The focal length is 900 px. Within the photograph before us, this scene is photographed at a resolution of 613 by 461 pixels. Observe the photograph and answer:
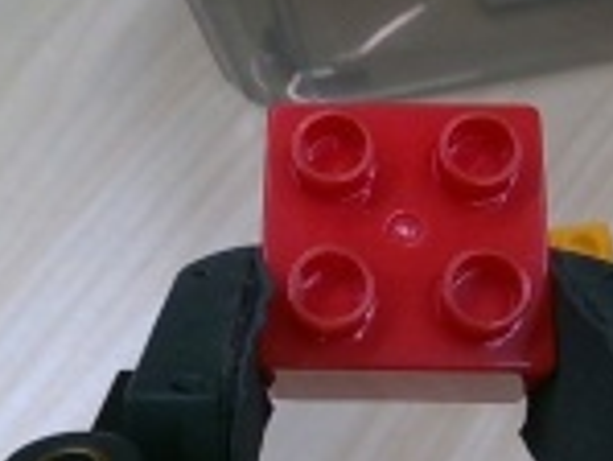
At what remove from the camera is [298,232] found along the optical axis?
0.103 meters

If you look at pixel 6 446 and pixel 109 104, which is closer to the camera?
pixel 6 446

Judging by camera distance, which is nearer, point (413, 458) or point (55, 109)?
point (413, 458)

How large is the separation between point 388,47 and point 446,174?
12.0 cm

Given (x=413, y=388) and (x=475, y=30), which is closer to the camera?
(x=413, y=388)

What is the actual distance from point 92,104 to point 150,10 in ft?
0.115

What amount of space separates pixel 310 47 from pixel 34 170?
8.7 cm

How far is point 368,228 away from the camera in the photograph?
0.338 feet

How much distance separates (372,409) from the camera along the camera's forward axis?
0.670 feet

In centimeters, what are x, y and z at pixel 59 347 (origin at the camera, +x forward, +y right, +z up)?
(22.1, -6.1, -2.9)

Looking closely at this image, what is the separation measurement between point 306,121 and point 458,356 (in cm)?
3.1

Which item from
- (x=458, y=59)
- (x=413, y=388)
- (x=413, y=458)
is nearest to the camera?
(x=413, y=388)

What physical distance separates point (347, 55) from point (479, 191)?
4.88 inches

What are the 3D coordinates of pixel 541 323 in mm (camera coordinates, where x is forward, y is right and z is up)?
(98, 26, -10)

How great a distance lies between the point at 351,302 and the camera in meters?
0.099

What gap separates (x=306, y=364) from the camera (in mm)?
97

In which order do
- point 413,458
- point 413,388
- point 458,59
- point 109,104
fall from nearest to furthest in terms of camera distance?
point 413,388 < point 413,458 < point 458,59 < point 109,104

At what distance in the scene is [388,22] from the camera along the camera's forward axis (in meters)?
0.204

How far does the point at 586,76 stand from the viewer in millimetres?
238

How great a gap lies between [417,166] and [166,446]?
47 millimetres

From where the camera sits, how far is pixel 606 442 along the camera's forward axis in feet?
0.265

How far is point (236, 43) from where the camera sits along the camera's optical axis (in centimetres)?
21.2

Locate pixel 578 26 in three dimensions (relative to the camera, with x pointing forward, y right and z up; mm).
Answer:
(215, 65, 49)
